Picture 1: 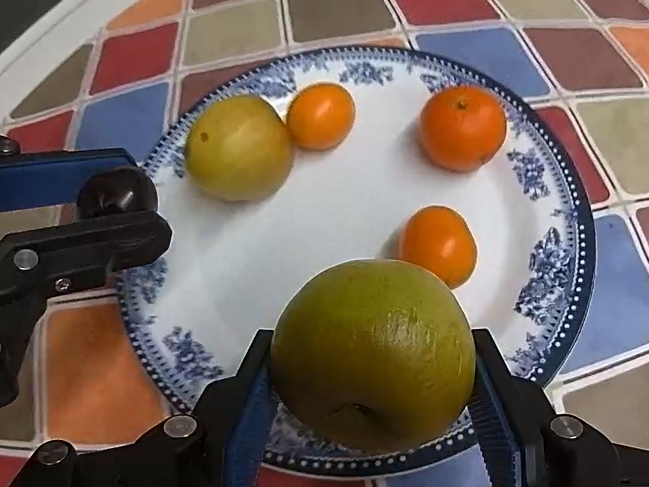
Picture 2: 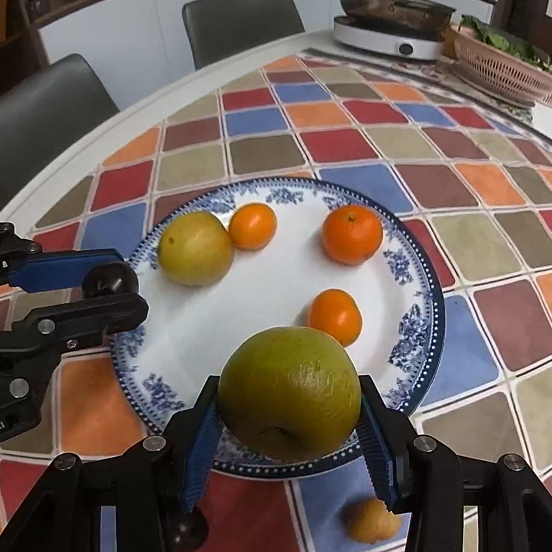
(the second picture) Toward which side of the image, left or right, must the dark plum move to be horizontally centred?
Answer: Right.
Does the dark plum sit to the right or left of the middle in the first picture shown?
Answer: Left.
